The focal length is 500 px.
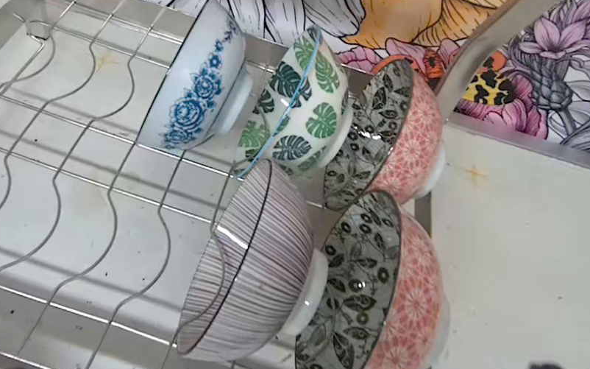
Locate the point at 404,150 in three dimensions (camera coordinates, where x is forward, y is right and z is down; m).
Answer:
(0.319, 0.070, -0.021)

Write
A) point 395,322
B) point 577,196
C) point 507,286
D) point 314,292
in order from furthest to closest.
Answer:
point 577,196, point 507,286, point 314,292, point 395,322

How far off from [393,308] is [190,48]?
0.623ft

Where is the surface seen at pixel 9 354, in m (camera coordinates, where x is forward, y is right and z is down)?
(0.314, -0.176, 0.095)

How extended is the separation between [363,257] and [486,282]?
5.52 inches

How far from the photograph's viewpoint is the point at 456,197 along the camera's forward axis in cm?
46.9

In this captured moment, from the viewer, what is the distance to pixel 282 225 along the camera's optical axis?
0.260 metres

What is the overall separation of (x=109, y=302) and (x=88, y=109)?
0.166m

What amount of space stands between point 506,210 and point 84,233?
0.369m

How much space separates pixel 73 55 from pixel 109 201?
158 millimetres

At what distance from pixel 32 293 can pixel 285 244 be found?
0.195 m

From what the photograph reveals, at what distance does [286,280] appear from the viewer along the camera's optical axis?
26.0 centimetres

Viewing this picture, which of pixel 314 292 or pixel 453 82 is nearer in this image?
pixel 314 292

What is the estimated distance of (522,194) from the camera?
19.30 inches

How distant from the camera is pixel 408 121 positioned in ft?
1.039

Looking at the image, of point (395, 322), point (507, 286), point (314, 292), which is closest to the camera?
point (395, 322)

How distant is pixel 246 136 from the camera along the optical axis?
1.354 feet

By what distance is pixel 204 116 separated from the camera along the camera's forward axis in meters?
0.334

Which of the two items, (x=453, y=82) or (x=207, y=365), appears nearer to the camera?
(x=207, y=365)

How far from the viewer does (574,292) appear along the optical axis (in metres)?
0.443

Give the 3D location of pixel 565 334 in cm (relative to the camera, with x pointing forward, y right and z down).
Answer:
(41.9, 21.4, 10.7)

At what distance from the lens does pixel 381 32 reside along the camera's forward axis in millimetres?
502

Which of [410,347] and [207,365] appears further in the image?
[207,365]
